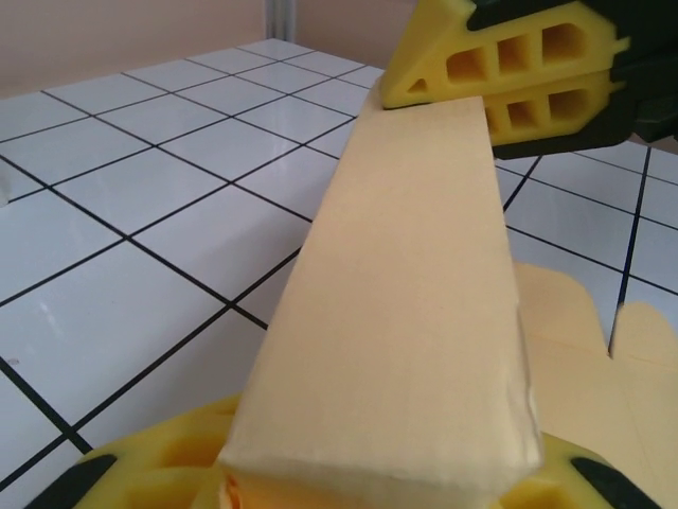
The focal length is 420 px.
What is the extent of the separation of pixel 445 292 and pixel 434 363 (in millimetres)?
14

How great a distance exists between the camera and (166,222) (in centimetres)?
30.7

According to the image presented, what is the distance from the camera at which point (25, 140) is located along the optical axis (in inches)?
14.98

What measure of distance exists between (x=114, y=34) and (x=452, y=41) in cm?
58.7

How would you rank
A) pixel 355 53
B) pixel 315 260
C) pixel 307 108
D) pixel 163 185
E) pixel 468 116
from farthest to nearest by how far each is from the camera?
pixel 355 53
pixel 307 108
pixel 163 185
pixel 468 116
pixel 315 260

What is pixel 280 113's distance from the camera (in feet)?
1.563

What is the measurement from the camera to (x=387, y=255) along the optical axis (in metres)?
0.079

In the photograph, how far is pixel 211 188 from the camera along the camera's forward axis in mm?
346

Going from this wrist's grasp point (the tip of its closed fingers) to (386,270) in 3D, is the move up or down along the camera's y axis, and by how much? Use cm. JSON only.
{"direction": "up", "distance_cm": 3.2}

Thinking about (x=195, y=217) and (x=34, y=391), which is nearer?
(x=34, y=391)

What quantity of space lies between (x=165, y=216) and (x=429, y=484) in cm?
30.0

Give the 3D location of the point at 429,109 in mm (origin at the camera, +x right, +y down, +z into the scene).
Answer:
(28, -44, 126)

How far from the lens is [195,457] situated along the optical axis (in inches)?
2.77

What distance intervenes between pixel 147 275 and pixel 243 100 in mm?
306

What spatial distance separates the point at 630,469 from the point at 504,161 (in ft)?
1.034

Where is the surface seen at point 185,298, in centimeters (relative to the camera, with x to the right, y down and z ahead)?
(-9.1, 2.5, 25.2)

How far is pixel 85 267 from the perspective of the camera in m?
0.264

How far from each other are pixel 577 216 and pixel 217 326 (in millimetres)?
311

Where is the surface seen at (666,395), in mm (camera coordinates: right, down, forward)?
(172, 72, 216)

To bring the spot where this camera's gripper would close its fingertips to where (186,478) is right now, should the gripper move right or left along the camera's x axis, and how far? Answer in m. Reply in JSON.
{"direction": "left", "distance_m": 0.023}

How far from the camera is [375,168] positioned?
0.106m

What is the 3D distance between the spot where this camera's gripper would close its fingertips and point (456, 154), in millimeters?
66

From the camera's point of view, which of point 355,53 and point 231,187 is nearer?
point 231,187

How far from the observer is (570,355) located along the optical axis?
0.762ft

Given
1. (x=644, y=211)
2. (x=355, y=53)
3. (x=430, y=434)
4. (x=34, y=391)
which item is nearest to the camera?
(x=430, y=434)

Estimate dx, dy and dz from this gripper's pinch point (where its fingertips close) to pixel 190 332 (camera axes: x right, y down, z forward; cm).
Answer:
(-8.3, 0.8, 13.9)

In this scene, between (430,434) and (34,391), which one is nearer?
(430,434)
